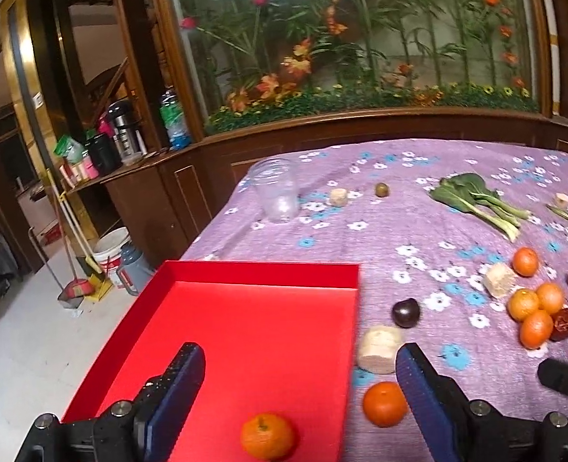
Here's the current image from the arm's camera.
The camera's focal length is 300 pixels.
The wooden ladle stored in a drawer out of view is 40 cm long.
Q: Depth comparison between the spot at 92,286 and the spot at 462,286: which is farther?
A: spot at 92,286
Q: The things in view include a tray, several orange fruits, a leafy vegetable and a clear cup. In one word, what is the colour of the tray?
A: Red
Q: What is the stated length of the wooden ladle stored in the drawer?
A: 40 cm
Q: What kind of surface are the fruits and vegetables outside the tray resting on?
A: They are resting on a table covered with a purple floral cloth.
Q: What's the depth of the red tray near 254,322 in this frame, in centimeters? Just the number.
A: 28.6
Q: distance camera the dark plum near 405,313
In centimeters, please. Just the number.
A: 24.1
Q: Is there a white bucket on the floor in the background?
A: Yes, a white bucket stands on the floor in the background.
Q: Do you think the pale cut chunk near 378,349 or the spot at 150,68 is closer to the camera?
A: pale cut chunk near 378,349
